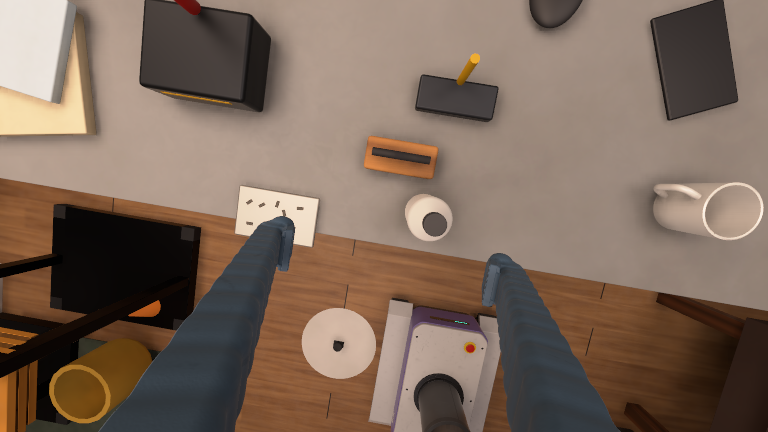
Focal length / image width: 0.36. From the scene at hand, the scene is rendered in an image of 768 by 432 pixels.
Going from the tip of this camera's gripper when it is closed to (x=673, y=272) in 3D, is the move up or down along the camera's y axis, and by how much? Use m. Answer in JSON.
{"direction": "down", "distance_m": 0.066}

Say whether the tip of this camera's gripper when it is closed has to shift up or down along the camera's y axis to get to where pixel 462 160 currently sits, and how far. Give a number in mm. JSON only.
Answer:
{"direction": "up", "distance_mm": 147}

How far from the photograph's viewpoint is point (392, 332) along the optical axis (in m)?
1.26

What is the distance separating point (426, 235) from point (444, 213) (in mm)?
42

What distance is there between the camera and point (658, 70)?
0.53 metres

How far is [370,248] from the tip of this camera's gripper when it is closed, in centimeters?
106.7

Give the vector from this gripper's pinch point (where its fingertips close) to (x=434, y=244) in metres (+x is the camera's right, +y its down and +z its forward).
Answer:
(0.094, 0.014, 0.277)

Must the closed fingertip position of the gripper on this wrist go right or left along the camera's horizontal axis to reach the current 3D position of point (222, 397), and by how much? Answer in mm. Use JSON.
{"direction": "left", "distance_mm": 43}

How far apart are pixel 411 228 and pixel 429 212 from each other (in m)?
0.04

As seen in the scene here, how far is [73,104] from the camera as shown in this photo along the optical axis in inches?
21.71

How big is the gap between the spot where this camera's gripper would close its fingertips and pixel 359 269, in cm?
109.8

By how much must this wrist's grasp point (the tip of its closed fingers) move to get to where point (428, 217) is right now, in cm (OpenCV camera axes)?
(5.4, -4.0, 9.1)

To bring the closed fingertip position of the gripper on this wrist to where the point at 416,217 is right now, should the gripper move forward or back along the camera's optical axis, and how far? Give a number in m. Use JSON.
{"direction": "forward", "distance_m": 0.135}

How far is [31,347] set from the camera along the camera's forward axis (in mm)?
776

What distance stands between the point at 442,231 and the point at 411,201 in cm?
12.8

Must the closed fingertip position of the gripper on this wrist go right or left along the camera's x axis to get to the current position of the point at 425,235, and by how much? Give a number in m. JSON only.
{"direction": "right", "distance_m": 0.057}

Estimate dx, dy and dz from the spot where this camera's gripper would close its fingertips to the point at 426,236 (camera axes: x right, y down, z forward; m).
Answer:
(0.059, -0.011, 0.140)

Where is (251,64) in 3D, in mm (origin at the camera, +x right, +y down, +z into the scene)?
(-220, -251, 489)

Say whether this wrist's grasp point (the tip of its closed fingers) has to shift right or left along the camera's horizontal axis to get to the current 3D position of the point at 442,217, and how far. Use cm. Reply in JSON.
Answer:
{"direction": "right", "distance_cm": 7.3}

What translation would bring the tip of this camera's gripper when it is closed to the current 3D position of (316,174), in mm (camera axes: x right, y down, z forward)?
(-135, -122, 270)
